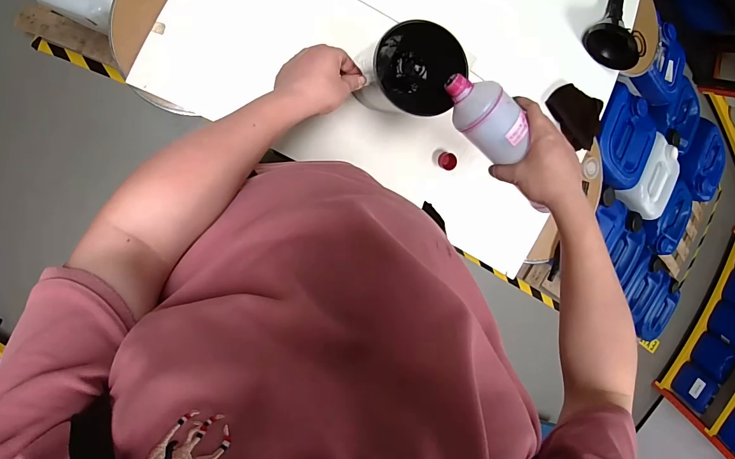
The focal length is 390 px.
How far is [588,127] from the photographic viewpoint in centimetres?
77.8

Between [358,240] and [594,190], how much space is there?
0.84 metres

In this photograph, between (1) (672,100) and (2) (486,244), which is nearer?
(2) (486,244)

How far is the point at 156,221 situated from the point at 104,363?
0.418 ft

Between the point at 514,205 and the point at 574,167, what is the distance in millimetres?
395

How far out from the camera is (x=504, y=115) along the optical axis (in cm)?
44.1

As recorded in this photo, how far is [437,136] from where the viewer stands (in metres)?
0.72

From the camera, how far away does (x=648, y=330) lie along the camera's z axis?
1433mm

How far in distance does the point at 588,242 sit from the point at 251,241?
34.2 centimetres

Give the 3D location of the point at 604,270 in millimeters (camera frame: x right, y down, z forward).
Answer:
(257, 40, 364)

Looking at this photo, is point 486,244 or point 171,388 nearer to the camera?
point 171,388

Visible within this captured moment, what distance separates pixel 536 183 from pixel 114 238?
428 mm

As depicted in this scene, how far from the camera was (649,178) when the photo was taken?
113.6 cm

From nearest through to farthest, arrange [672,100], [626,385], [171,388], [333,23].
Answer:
1. [171,388]
2. [626,385]
3. [333,23]
4. [672,100]

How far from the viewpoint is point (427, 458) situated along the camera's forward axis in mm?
168

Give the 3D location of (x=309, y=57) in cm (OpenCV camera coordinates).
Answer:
(-6.3, -19.9, 41.8)

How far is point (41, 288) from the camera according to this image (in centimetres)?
18.0

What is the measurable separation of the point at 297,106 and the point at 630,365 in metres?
0.45

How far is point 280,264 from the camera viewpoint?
25.0 cm

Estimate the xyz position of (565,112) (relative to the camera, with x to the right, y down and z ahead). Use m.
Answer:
(0.427, -0.250, 0.732)

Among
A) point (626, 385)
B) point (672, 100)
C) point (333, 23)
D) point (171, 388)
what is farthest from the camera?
point (672, 100)

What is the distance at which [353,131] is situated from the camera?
68.4 centimetres

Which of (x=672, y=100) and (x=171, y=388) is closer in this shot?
(x=171, y=388)
